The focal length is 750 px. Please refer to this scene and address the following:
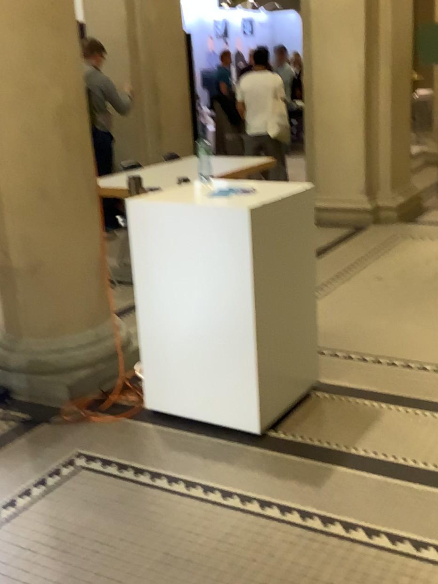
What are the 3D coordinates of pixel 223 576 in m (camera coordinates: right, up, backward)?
(0.02, -0.88, -2.34)

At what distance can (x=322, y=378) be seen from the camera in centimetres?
374

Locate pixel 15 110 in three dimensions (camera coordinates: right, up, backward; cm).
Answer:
(-92, 82, -344)

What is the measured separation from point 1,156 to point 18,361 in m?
1.00

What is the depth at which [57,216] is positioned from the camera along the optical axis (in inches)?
143

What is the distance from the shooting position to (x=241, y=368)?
3127 mm

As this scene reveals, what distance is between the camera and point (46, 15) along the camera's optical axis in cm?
339

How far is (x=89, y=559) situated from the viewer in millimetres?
2477

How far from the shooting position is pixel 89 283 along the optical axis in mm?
3835

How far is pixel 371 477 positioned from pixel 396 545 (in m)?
0.40

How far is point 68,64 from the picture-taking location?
11.5 ft

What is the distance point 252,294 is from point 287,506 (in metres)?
0.83

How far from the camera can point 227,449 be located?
3120 millimetres

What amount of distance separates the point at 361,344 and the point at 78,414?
1.58 m

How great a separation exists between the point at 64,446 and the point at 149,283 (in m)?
0.78

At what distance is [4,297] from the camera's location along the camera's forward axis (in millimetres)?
3766

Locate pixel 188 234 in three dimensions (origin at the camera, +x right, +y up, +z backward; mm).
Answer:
(-124, 235, -3081)
